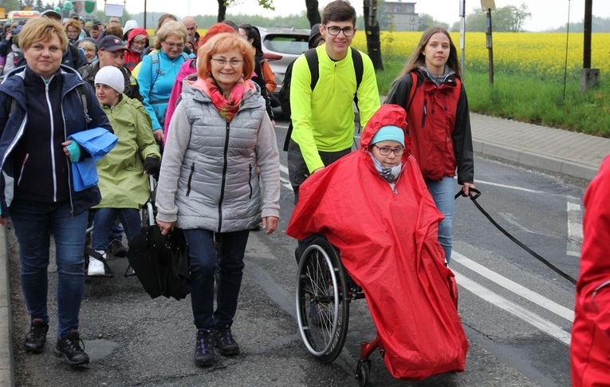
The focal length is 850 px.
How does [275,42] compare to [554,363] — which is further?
[275,42]

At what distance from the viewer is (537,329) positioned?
17.5 feet

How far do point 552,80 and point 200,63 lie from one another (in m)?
17.4

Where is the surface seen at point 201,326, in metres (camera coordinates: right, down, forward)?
(-0.58, 0.75, 4.77)

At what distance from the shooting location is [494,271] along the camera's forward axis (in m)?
6.68

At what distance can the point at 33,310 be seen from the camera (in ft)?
15.9

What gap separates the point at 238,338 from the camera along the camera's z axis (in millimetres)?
5164

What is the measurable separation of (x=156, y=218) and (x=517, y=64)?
892 inches

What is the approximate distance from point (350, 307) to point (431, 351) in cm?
171

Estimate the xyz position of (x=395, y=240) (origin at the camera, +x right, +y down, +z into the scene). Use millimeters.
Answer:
(449, 234, 4227)

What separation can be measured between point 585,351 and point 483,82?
1861 cm

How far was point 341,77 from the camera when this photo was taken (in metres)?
5.29

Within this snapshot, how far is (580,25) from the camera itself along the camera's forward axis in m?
77.5

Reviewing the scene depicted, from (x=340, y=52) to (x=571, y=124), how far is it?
10753mm

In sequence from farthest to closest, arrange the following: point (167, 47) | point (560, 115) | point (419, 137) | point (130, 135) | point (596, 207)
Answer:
point (560, 115), point (167, 47), point (130, 135), point (419, 137), point (596, 207)

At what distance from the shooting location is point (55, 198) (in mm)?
4520

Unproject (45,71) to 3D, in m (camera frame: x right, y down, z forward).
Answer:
(-1.35, -0.64, 4.42)

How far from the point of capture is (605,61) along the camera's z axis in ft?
78.1

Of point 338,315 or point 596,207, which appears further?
point 338,315

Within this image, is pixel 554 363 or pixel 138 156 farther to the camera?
pixel 138 156

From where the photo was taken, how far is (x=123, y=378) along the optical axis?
15.0 ft

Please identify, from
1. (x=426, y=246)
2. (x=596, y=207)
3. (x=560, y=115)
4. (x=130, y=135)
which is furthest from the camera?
(x=560, y=115)

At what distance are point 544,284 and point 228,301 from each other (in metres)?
2.68
